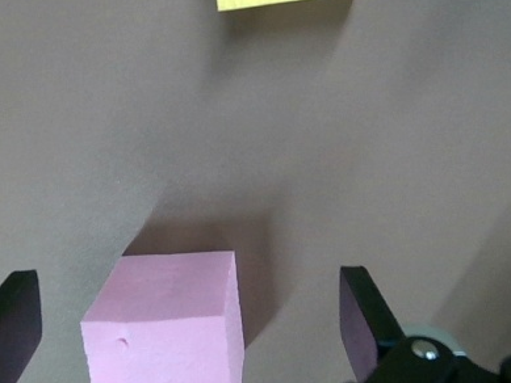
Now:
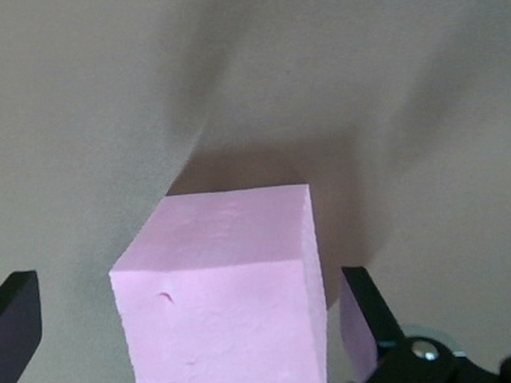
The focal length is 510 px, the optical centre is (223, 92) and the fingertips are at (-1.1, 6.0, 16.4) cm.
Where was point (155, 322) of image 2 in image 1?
[113, 360]
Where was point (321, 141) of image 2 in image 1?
[244, 218]
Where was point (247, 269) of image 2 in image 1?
[184, 322]
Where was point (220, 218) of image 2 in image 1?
[165, 278]
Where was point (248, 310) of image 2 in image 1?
[183, 352]
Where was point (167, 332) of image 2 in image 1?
[122, 368]
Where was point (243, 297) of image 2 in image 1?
[180, 342]
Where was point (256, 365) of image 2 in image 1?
out of view
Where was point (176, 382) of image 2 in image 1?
out of view
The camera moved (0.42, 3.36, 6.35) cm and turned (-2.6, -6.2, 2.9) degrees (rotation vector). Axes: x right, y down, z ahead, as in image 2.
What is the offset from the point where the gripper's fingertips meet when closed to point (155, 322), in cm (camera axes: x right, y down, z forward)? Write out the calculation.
Match in image 1: (113, 360)
Lens distortion: small
With the camera's turn undone = (113, 360) rotated by (2.6, 6.2, -2.9) degrees = (184, 331)
Parallax in x = 184 − 155 = 29 px
Pixels from centre = 184 − 223 = -39 px
Depth = (focal length × move right − pixels from centre × move ahead) ÷ parallax = (510 × 0.42 − (-39) × 6.35) ÷ 29 = (214.2 − (-247.65)) ÷ 29 = 461.85 ÷ 29 = 15.9 cm
Right of the camera = (x − centre x) × depth ÷ focal length = (155 − 223) × 15.9 ÷ 510 = -2.1 cm
Down from the camera = (y − centre y) × depth ÷ focal length = (322 − 92) × 15.9 ÷ 510 = 7.2 cm
Offset = (right, down, depth) − fingertips = (-2.1, 7.2, 15.9) − (-1.1, 6.0, 16.4) = (-1.0, 1.2, -0.5) cm
Is that point where the fingertips would close? maybe
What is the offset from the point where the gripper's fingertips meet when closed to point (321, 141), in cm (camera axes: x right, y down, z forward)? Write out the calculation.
Match in image 1: (244, 218)
Lens distortion: small
With the camera's turn undone = (244, 218) rotated by (2.6, 6.2, -2.9) degrees = (305, 192)
Parallax in y = 192 − 141 = 51 px
Pixels from centre = 192 − 92 = 100 px
Depth = (focal length × move down − pixels from centre × move ahead) ÷ parallax = (510 × 3.36 − 100 × 6.35) ÷ 51 = (1713.6 − 635) ÷ 51 = 1078.6 ÷ 51 = 21.1 cm
Right of the camera = (x − centre x) × depth ÷ focal length = (321 − 223) × 21.1 ÷ 510 = 4.1 cm
Down from the camera = (y − centre y) × depth ÷ focal length = (141 − 92) × 21.1 ÷ 510 = 2.0 cm
Offset = (right, down, depth) − fingertips = (4.1, 2.0, 21.1) − (-1.1, 6.0, 16.4) = (5.2, -4.0, 4.7) cm
Is that point where the fingertips would close? no
